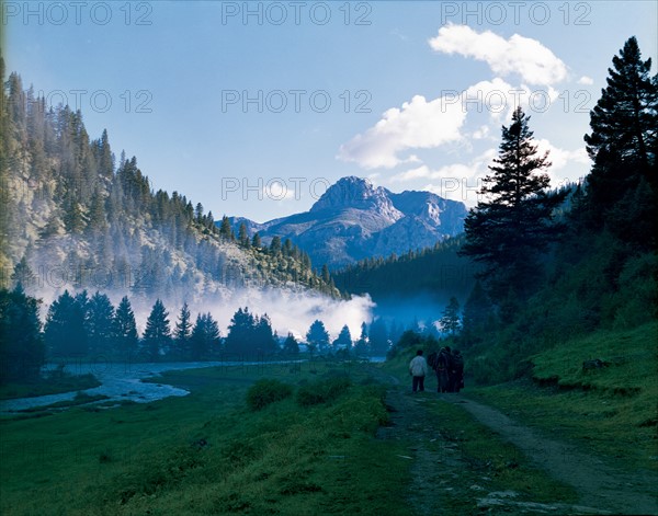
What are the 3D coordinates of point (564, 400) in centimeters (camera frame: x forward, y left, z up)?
(2109, -948, -575)

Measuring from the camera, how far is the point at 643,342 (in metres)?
22.5

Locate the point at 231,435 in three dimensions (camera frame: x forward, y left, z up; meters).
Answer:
(32.34, 6.00, -10.98)

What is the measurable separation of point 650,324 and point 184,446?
2643cm

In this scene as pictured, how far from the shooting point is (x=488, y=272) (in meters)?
53.4

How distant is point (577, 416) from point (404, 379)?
51483mm

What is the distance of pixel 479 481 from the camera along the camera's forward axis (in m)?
10.4

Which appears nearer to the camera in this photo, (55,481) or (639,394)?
(639,394)

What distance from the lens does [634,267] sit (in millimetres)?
30266

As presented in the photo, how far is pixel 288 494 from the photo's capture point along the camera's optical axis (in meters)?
10.5

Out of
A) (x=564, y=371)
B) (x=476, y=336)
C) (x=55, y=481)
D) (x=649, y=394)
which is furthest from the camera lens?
(x=476, y=336)

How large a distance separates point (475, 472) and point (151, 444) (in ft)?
114

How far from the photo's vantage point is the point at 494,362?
119 ft

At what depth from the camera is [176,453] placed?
29.1 metres

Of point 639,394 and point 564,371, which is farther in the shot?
point 564,371

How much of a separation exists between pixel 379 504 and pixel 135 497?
49.0ft

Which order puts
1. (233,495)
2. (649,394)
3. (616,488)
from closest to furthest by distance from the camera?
(616,488) < (233,495) < (649,394)

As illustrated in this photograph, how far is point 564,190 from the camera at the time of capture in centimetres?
5112

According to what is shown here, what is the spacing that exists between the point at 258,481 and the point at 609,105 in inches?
1692

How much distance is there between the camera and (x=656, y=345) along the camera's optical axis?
68.9 ft

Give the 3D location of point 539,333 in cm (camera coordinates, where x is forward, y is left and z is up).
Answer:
(3541, -1421, -512)

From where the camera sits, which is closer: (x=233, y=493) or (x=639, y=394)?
(x=233, y=493)

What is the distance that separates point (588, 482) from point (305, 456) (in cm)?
706
